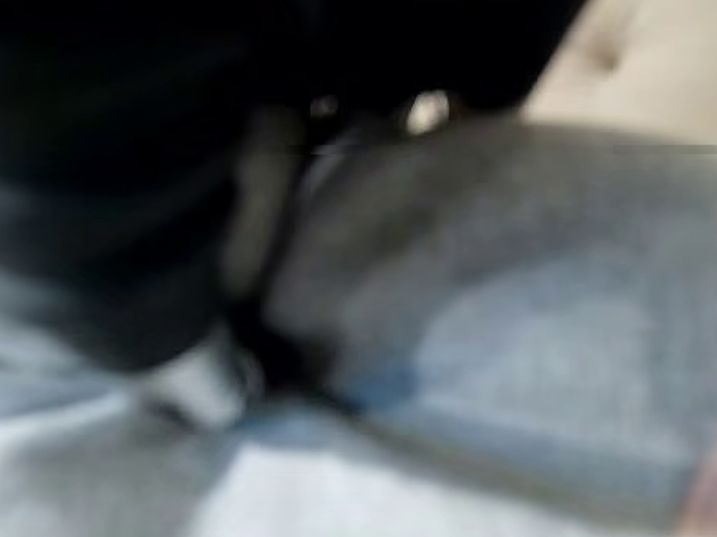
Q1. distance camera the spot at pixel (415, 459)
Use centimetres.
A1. 8 centimetres.

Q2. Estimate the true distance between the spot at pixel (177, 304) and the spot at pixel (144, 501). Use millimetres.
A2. 37 millimetres.

